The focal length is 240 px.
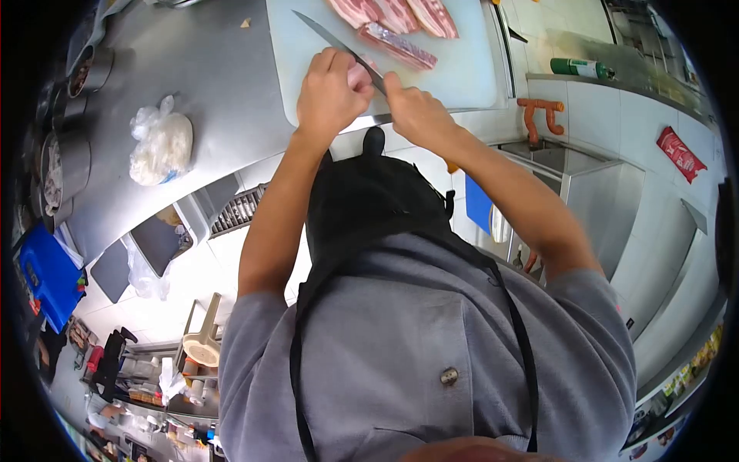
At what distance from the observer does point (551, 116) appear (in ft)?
3.40

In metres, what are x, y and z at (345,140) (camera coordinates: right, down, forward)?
(-0.154, -0.512, 1.175)

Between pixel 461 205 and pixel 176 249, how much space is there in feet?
5.33

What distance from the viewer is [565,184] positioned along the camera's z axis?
63.1 centimetres

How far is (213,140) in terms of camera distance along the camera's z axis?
32.5 centimetres

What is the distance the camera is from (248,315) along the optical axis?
0.22 metres

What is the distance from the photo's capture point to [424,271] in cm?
21.7

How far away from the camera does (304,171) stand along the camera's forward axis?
0.894ft

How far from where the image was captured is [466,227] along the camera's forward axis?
5.334 ft

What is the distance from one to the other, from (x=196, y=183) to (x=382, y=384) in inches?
17.49

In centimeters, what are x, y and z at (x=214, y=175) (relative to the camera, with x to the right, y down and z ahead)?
(-28.9, -11.2, 34.7)

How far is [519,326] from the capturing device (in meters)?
0.14

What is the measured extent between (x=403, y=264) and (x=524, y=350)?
14.1 cm

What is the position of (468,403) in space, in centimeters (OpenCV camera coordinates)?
(6.0, 10.7, 11.5)

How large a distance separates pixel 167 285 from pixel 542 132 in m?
2.18

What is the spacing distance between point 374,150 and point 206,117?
0.97 metres

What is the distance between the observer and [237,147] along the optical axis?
1.111 feet
